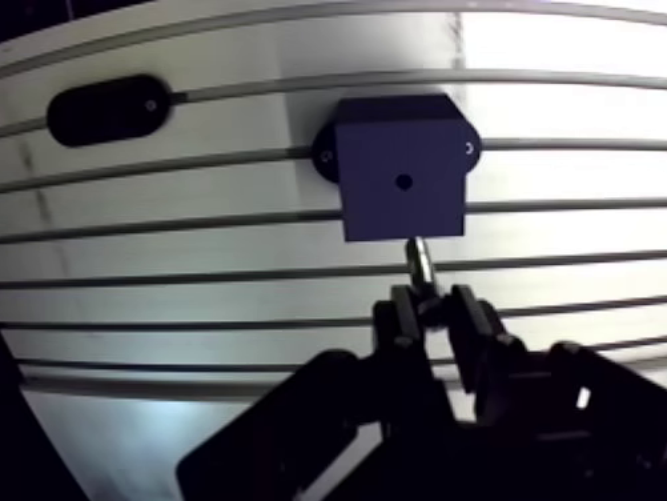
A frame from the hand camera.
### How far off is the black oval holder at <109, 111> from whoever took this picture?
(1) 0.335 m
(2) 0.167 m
1

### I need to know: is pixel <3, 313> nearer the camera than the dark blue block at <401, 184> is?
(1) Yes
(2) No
2

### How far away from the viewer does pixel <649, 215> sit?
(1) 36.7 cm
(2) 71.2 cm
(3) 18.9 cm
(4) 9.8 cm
1

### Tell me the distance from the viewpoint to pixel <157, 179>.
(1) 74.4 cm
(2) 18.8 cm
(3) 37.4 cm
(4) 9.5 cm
3

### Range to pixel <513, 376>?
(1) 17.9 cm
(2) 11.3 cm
2

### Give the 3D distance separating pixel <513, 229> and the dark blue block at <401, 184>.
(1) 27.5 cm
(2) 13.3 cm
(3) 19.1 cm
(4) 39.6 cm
2

